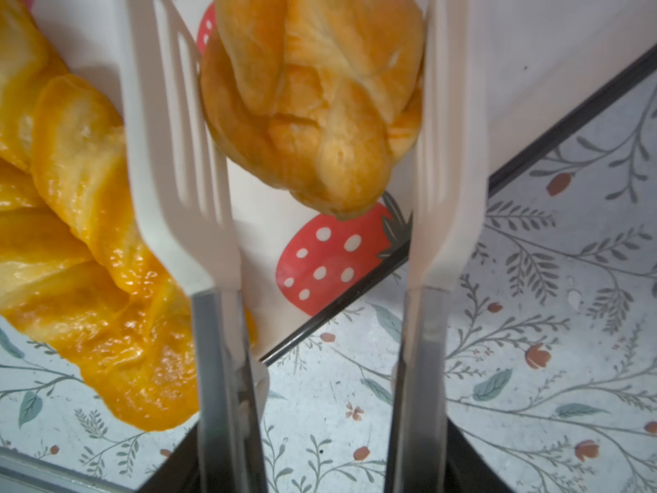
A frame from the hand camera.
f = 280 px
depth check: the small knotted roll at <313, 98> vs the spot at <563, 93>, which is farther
The spot at <563, 93>
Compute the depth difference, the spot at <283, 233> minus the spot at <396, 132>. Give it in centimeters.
6.3 cm
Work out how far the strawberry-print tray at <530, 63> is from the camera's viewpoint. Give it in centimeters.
11.6 cm
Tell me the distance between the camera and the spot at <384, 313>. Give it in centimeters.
14.7 cm
